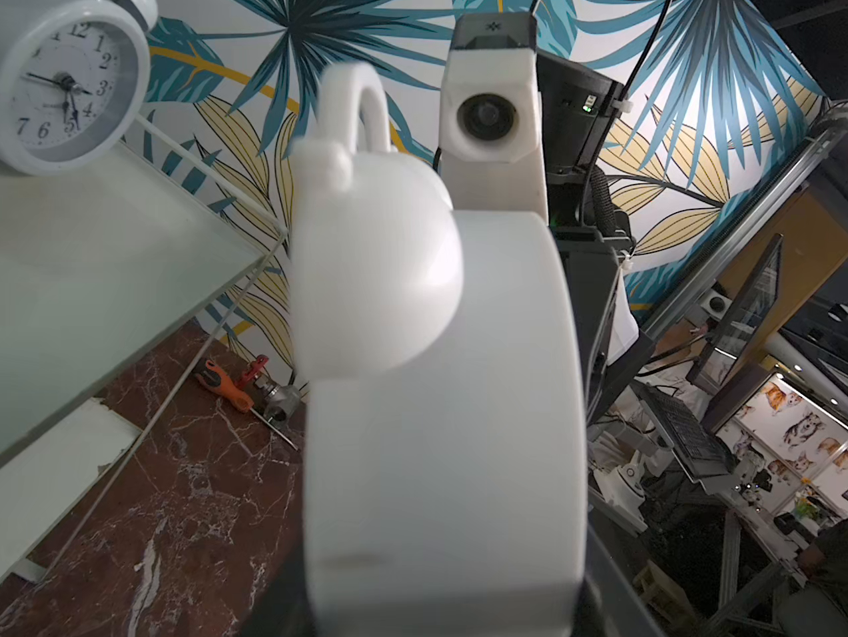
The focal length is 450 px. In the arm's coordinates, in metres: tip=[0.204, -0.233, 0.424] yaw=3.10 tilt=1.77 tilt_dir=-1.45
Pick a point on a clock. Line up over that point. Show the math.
Clock: pixel (11, 21)
Spot straight below the gripper: below the image
Error right in the image ≈ -0.195 m
Error up in the image ≈ 0.096 m
Image right, in the arm's axes = (cos(yaw), sin(yaw)) = (cos(3.10), sin(3.10)) = (-0.999, 0.042)
Image up, in the arm's axes = (-sin(yaw), cos(yaw)) = (-0.042, -0.999)
Move = error right * image right + error up * image up = -0.195 * (-0.999, 0.042) + 0.096 * (-0.042, -0.999) = (0.191, -0.104) m
Goal = tip + move = (0.204, -0.233) + (0.191, -0.104) = (0.395, -0.337) m
Distance to move = sqrt(0.191^2 + (-0.104)^2) = 0.217 m
Lined up already (within 0.02 m)? 0.217 >= 0.02, so no
